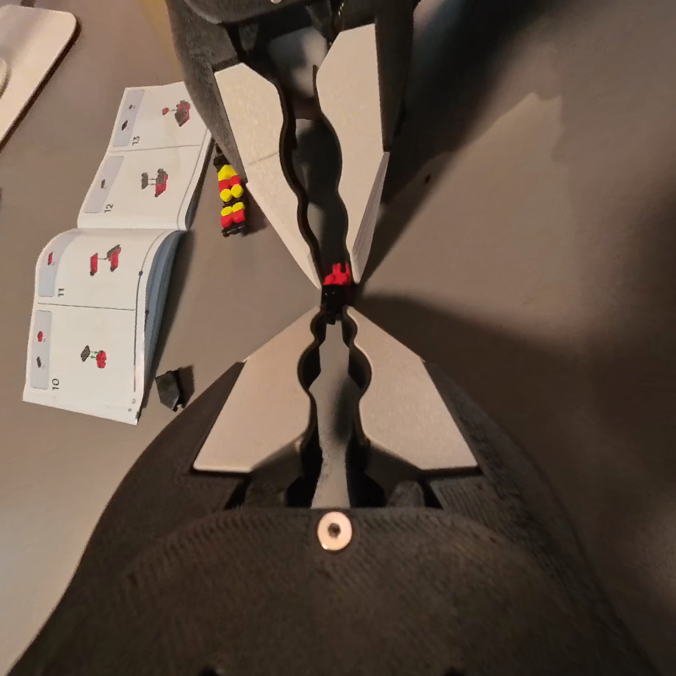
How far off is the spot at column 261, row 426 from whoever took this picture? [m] Approx. 0.074 m.
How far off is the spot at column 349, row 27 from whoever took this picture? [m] Approx. 0.106 m.
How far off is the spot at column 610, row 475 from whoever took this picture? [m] Approx. 0.122 m.
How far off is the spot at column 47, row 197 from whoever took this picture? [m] Approx. 0.244 m.
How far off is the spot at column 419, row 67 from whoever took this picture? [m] Approx. 0.188 m.
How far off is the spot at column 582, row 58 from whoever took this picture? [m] Approx. 0.164 m.
